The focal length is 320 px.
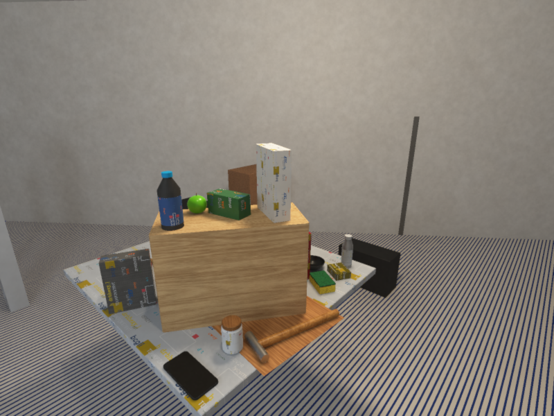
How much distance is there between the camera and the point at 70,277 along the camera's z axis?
4.320 ft

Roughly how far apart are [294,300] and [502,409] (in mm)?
1462

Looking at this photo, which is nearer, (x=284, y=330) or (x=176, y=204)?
(x=176, y=204)

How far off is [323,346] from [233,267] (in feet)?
4.527

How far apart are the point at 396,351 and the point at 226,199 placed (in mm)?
1677

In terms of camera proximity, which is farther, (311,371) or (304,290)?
(311,371)

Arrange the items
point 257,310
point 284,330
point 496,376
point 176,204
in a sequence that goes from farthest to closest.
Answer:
1. point 496,376
2. point 257,310
3. point 284,330
4. point 176,204

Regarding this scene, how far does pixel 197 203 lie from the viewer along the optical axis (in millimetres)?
1034

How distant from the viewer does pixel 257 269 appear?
998 mm

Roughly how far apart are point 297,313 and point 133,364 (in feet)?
4.598

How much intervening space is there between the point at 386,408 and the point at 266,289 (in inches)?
46.27

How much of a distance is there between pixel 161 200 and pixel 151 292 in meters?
0.403

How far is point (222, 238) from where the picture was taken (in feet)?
3.088

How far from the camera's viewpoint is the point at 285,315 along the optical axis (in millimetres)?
1076

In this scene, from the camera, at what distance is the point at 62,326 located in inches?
88.83

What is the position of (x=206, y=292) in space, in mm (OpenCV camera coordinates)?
(-220, 265, 988)

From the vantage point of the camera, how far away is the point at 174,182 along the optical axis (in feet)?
2.982

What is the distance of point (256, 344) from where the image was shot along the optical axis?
36.04 inches

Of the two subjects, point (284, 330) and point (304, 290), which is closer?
point (284, 330)

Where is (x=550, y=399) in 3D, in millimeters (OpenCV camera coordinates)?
(1476, 1032, 1704)

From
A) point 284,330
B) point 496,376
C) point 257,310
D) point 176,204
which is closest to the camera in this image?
point 176,204

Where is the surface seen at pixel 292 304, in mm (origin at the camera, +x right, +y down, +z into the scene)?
(53, 324, 1068)

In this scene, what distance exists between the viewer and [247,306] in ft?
3.392
